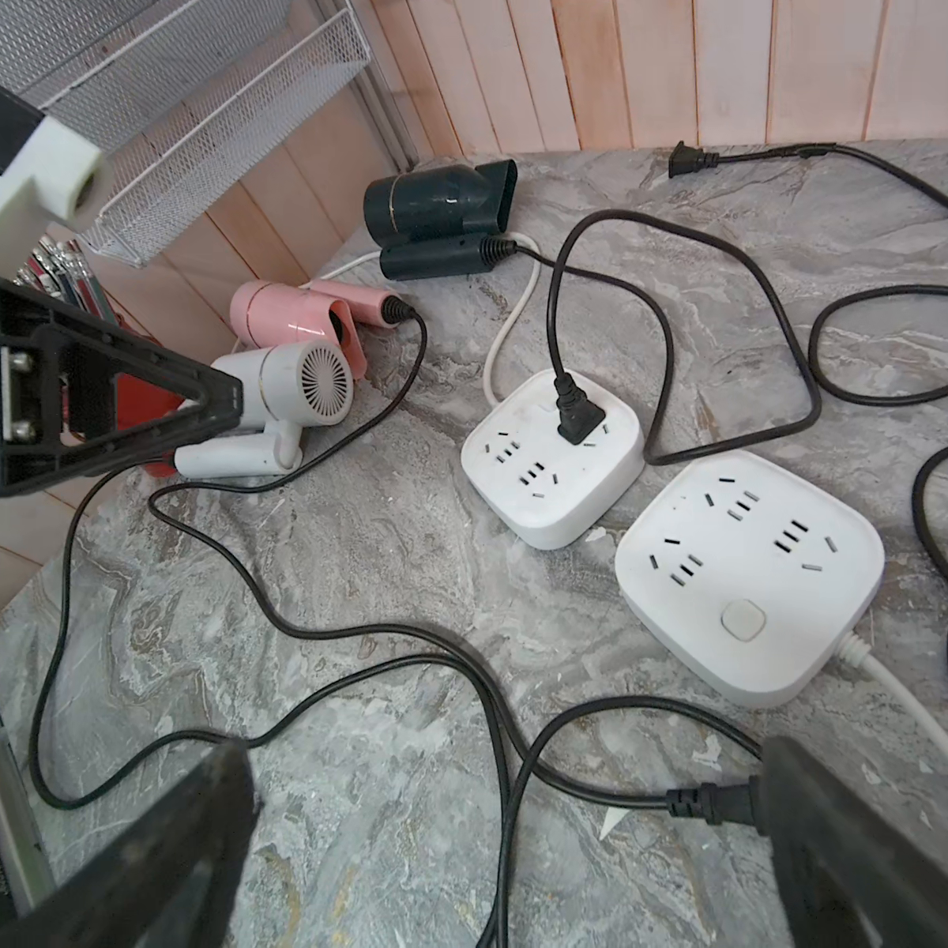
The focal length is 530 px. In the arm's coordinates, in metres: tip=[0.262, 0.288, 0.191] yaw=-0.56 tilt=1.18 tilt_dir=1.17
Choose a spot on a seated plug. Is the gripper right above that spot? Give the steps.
Seated plug: pixel (576, 410)
Where the gripper would land: (667, 864)
Offset right in the image: about -0.007 m
Offset up in the image: about 0.198 m
Image right, in the arm's axes = (cos(yaw), sin(yaw)) = (cos(-0.56), sin(-0.56)) = (0.847, -0.531)
Image up, in the arm's axes = (-sin(yaw), cos(yaw)) = (0.531, 0.847)
Move = offset right * image right + offset up * image up = -0.007 * (0.847, -0.531) + 0.198 * (0.531, 0.847) = (0.099, 0.171) m
Target = tip + move = (0.262, 0.288) + (0.099, 0.171) = (0.361, 0.459) m
Length of the move = sqrt(0.099^2 + 0.171^2) = 0.198 m
Lined up (within 0.02 m)? 0.198 >= 0.02, so no
